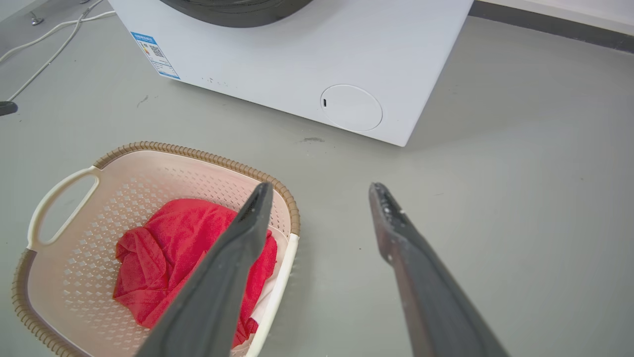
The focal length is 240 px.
Query: Is pixel (210, 210) more distant from the camera than 20 inches? Return a boolean.
Result: false
Query: how far is it pixel (210, 210) to pixel (153, 19)
Tell me briefly.
Result: 14.3 inches
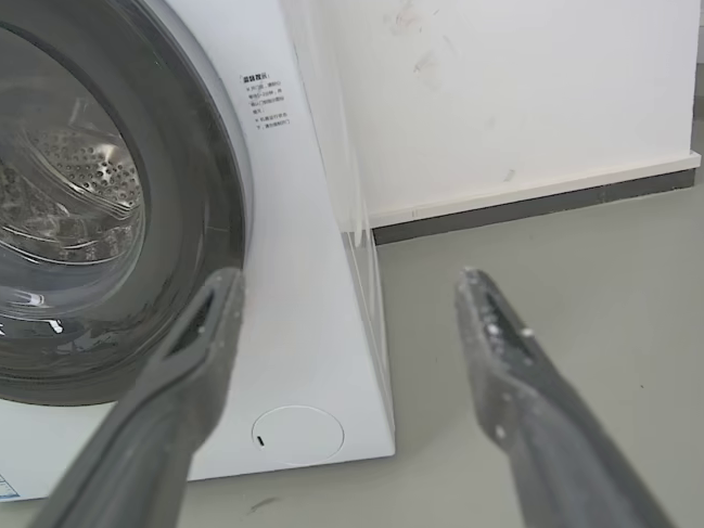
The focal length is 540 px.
Query: Is pixel (25, 435) more distant from the camera than 20 inches? Return a boolean.
Result: true
Query: how far is it pixel (478, 143) to pixel (133, 204)
Tell me briefly.
Result: 30.1 inches
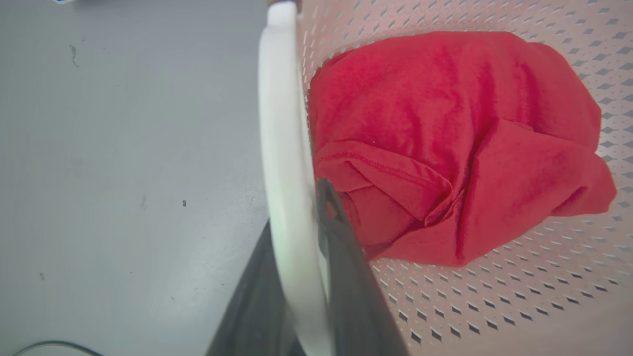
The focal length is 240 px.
Query: Is pixel (200, 276) more distant from the camera than 30 inches? Return a boolean.
Result: false
Query: how far is it pixel (122, 216) to pixel (75, 97)
Tell me briefly.
Result: 8.7 inches
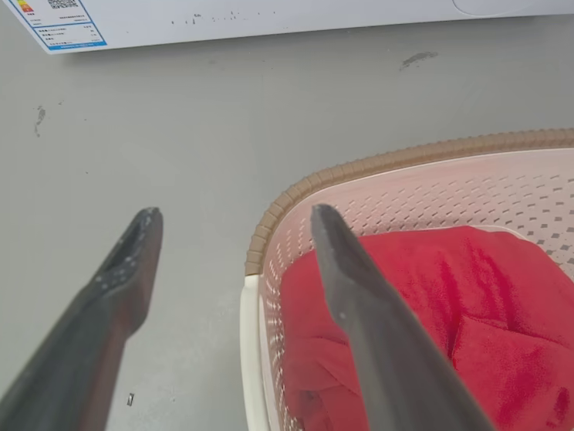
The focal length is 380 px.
Query: Is pixel (409, 267) more distant from the camera than 20 inches? Return a boolean.
Result: false
Query: how far is it pixel (410, 266) to pixel (477, 53)
Tell me briefly.
Result: 11.5 inches
